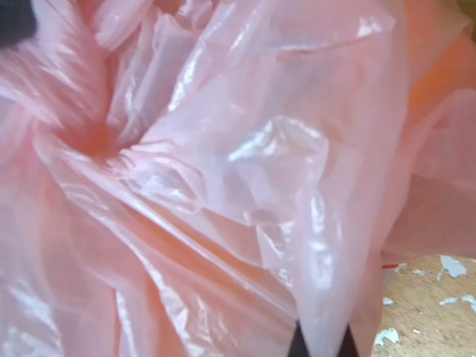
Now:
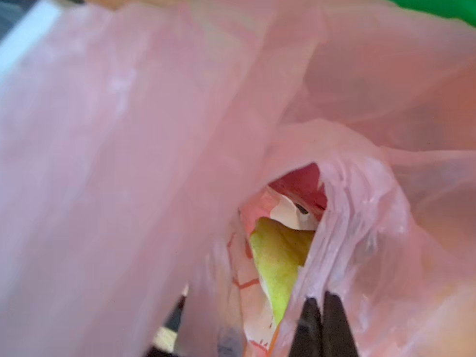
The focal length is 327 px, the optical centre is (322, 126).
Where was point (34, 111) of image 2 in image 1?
out of view
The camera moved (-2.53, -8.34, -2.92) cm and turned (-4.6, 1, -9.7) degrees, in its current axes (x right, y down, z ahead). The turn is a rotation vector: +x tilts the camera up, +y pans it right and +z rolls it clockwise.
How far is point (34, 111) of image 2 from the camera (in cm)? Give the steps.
In image 1: out of view, so can't triangulate
Estimated depth: about 6.8 cm
